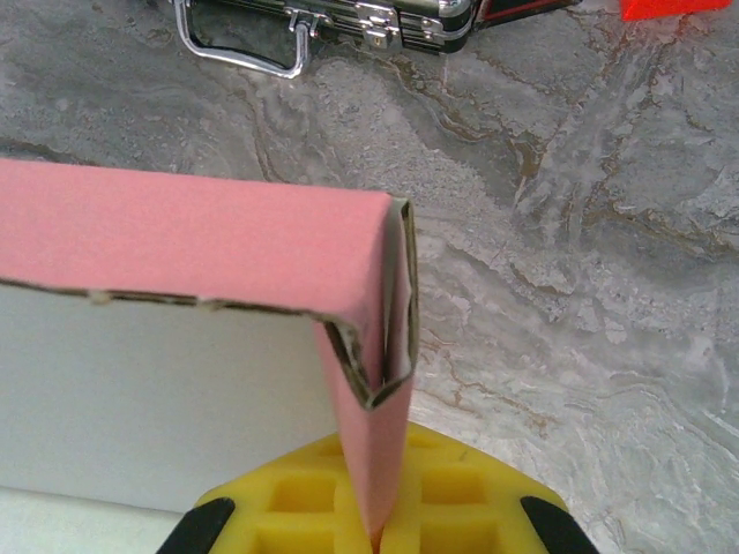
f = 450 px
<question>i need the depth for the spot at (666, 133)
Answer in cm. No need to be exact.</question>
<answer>27 centimetres</answer>
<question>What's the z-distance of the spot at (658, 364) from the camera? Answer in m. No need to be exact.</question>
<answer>0.26 metres</answer>
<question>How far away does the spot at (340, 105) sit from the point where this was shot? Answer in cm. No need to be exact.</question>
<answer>31 centimetres</answer>
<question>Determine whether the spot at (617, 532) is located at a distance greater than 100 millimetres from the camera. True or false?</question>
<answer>true</answer>
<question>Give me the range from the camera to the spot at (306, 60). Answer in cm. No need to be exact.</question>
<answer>30 centimetres</answer>
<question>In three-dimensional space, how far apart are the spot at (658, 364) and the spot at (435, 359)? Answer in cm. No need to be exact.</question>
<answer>13 centimetres</answer>
